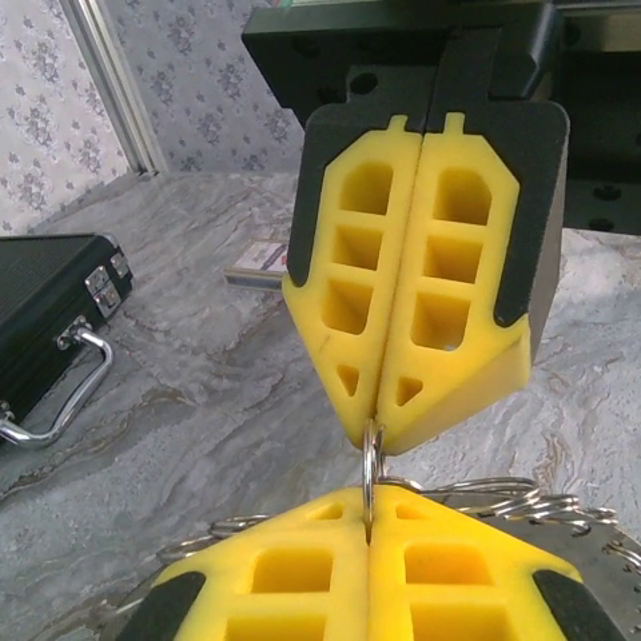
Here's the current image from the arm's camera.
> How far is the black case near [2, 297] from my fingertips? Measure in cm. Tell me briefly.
42 cm in a straight line.
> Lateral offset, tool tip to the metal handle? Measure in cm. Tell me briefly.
That's 24 cm to the left.
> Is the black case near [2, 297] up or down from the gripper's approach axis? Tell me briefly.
Move down.
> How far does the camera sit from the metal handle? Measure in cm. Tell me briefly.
Estimated at 35 cm.
